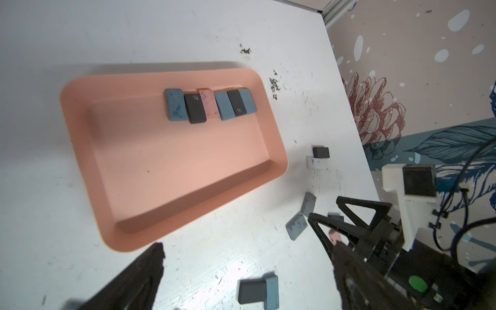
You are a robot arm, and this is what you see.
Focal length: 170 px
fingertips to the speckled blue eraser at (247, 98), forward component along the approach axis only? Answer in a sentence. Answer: Measured along the approach axis, the fingertips are short of the speckled blue eraser at (247, 98) by 10.8 inches.
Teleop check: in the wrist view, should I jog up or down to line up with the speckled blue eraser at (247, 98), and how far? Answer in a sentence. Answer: Looking through the wrist camera, the vertical separation between the gripper's forward line and the speckled blue eraser at (247, 98) is 0.9 inches up.
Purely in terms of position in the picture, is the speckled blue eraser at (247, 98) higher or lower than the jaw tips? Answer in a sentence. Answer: In the picture, the speckled blue eraser at (247, 98) appears higher than the jaw tips.
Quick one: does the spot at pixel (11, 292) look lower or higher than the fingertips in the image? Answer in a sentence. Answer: In the image, the spot at pixel (11, 292) appears lower than the fingertips.
